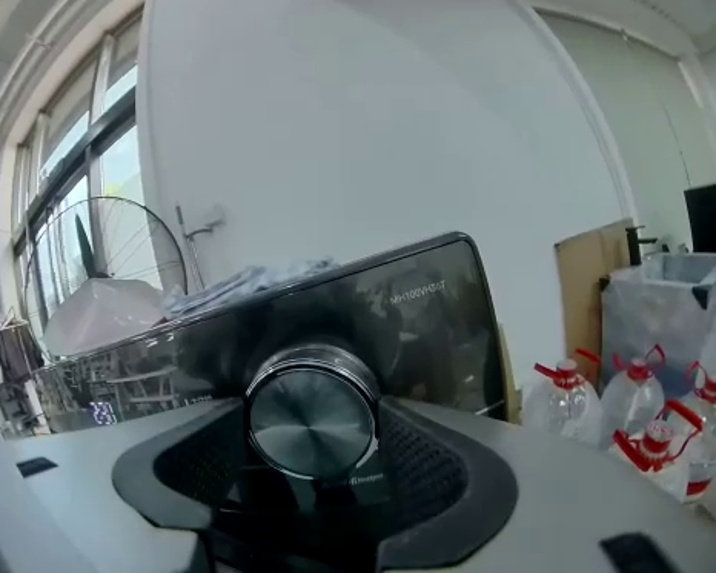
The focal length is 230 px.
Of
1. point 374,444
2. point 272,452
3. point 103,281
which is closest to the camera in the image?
point 272,452

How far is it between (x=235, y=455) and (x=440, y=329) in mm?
118

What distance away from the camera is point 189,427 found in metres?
0.06

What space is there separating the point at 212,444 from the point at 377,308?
0.10 meters

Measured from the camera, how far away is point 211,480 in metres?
0.07

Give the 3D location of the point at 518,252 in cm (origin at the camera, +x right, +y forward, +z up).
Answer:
(65.5, 87.8, 13.2)

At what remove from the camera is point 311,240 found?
850 millimetres

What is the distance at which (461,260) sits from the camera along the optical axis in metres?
0.12

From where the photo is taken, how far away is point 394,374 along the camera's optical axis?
115 mm

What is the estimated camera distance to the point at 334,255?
0.86m

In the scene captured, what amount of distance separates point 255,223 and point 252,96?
1.939 ft

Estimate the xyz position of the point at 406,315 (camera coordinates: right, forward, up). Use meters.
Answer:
(0.024, 0.115, -0.014)

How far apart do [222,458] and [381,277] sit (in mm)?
111

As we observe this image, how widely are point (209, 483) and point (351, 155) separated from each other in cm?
95.4

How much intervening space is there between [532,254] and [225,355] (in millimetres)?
1122

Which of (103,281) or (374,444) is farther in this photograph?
(103,281)

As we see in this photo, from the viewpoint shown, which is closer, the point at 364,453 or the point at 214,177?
the point at 364,453

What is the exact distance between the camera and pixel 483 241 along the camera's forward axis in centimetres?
87.0

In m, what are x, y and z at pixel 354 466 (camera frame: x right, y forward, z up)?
(0.001, 0.109, -0.097)

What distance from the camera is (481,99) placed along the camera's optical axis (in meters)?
0.82

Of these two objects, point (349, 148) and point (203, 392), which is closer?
point (203, 392)

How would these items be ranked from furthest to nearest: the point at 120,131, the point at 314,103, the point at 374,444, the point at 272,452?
the point at 120,131, the point at 314,103, the point at 374,444, the point at 272,452

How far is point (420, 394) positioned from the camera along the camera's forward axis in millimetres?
116
